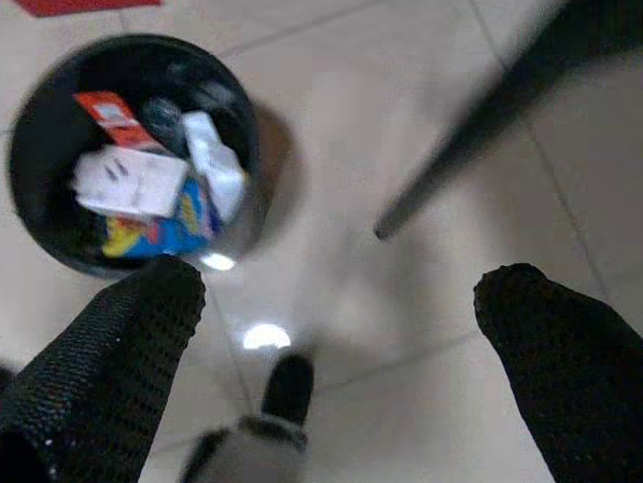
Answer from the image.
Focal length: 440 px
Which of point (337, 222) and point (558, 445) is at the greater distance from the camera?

point (337, 222)

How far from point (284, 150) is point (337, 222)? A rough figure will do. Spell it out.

thirteen centimetres

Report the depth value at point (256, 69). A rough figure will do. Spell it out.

sixty-six centimetres

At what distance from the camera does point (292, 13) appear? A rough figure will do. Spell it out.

sixty-seven centimetres

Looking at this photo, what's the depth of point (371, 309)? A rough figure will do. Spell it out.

sixty-two centimetres

